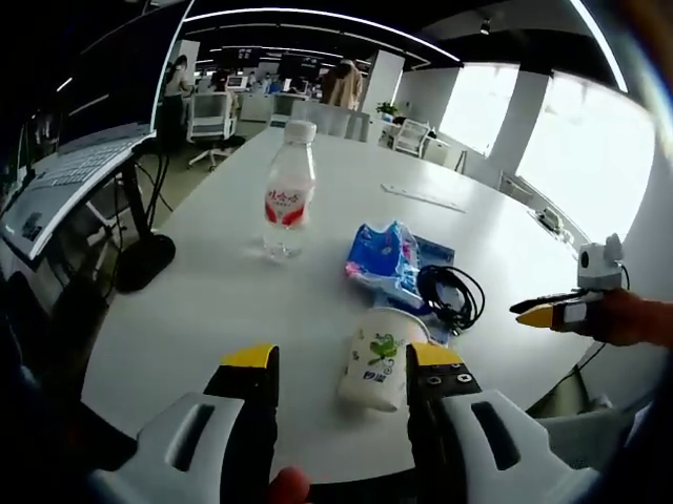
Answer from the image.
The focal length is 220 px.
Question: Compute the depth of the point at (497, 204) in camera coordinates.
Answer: 92.5 cm.

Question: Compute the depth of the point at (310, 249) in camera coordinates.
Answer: 31.8 cm.

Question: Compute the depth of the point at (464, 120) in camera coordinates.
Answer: 312.9 cm.

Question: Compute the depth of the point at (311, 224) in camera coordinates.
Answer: 36.8 cm.

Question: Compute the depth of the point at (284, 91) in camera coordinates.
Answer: 227.8 cm.

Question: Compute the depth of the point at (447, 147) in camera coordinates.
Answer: 311.2 cm.

